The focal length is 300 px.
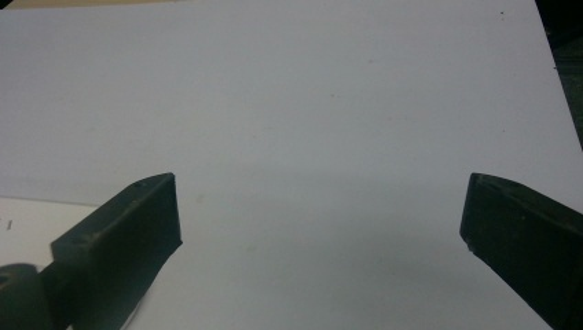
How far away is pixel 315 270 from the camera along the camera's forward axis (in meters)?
0.180

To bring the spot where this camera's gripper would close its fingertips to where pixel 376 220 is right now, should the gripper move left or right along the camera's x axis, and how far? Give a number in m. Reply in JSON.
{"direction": "right", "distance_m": 0.045}

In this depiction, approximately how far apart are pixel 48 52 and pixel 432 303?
505 mm

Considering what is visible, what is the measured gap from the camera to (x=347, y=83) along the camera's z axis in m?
0.260

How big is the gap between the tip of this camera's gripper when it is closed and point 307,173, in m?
0.105

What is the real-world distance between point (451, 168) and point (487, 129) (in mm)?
43

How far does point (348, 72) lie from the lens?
0.267 metres

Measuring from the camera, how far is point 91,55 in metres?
0.364

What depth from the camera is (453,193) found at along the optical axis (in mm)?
190

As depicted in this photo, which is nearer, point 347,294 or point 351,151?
point 347,294

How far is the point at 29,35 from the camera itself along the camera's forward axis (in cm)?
42.7

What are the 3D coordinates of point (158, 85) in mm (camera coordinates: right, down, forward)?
(-136, -81, 307)

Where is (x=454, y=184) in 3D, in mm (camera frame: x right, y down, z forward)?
(106, 13, 193)

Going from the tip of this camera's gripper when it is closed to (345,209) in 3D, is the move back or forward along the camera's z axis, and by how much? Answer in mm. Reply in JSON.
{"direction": "forward", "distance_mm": 85}

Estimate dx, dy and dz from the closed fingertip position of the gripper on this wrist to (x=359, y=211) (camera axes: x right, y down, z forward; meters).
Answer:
(0.036, 0.024, 0.083)

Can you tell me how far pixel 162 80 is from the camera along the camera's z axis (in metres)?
0.310

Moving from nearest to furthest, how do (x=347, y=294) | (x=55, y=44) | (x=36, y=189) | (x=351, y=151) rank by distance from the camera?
(x=347, y=294)
(x=351, y=151)
(x=36, y=189)
(x=55, y=44)

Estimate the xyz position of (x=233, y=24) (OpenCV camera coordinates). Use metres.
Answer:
(-0.067, -0.162, 0.343)

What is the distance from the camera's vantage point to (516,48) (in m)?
0.246

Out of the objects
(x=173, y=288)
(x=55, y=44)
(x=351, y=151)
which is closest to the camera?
(x=173, y=288)

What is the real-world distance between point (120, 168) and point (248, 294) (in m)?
0.161

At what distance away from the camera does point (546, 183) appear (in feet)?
0.600

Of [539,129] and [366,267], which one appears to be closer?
[366,267]

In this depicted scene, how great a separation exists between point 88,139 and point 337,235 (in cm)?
25.0

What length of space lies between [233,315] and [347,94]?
186 millimetres

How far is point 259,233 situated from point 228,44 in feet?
0.720

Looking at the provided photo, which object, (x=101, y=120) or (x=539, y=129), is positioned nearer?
(x=539, y=129)
